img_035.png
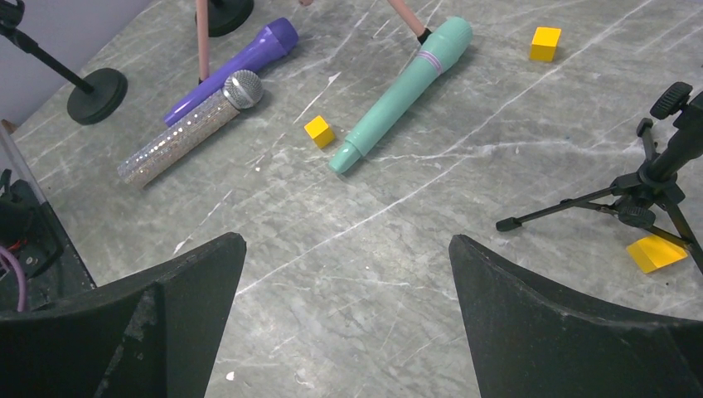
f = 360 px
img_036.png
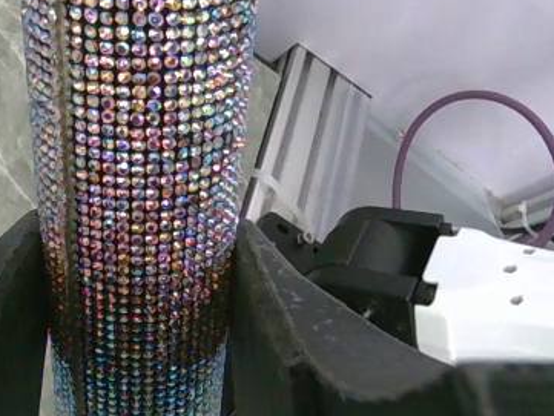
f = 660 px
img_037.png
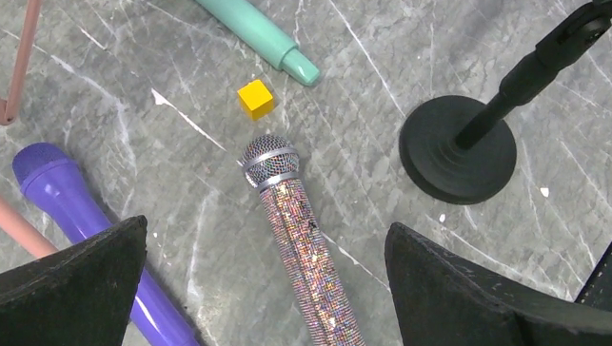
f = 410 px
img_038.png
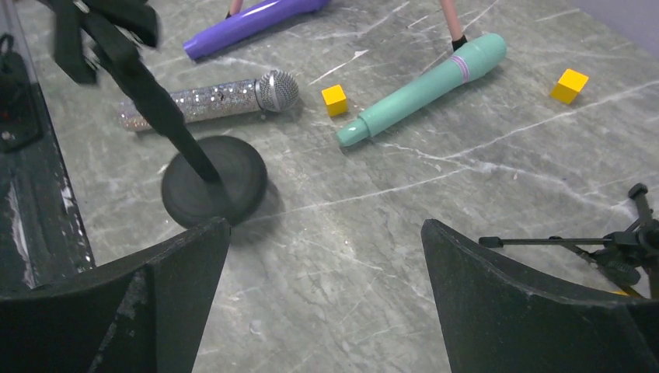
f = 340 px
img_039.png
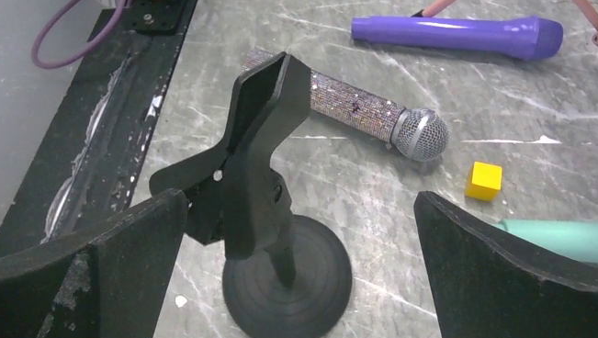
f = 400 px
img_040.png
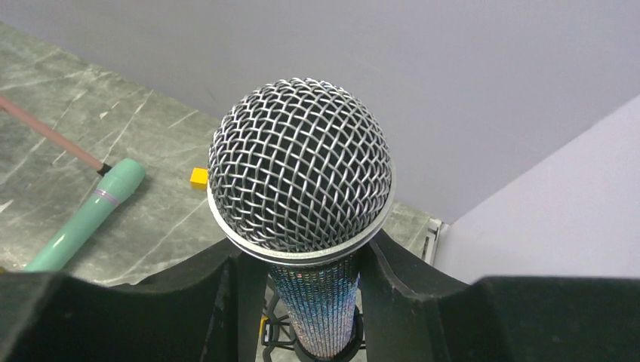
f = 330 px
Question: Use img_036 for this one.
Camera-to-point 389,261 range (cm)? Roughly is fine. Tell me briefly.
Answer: Somewhere near 36cm.

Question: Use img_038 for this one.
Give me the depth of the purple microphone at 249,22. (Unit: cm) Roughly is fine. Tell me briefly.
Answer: Approximately 48cm.

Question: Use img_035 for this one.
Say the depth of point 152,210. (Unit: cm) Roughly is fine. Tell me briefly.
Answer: Around 50cm.

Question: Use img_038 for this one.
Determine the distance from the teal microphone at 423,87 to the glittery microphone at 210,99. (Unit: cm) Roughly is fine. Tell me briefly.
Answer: Close to 26cm.

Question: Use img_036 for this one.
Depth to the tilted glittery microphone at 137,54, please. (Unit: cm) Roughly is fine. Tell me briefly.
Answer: Roughly 9cm.

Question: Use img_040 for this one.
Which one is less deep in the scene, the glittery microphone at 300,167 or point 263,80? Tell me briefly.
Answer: It's the glittery microphone at 300,167.

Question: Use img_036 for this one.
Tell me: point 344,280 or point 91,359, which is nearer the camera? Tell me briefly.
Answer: Should be point 91,359.

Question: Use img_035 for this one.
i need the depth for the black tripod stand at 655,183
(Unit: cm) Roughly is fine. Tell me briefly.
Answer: Estimated at 25cm.

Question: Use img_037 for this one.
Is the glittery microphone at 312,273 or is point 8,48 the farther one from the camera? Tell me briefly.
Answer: Point 8,48, it's more distant.

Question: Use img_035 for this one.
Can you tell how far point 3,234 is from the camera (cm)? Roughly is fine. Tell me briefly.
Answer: Somewhere near 50cm.

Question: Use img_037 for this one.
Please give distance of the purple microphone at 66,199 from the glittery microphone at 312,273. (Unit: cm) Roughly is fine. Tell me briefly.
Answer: Roughly 21cm in a straight line.

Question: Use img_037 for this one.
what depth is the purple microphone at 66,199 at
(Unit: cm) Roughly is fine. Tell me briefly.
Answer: Estimated at 33cm.

